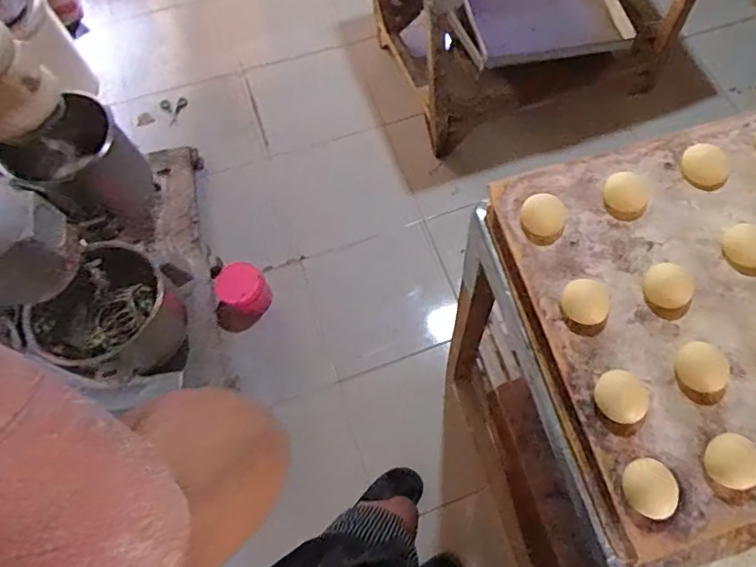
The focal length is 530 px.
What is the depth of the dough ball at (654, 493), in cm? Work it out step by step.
Edge pixels: (650, 457), (650, 520)
Physical size ≈ 5.9 cm
Apparent size = 520 - 457 = 63 px
Depth = focal length × physical size / apparent size = 530 × 5.9 / 63 = 49.6 cm
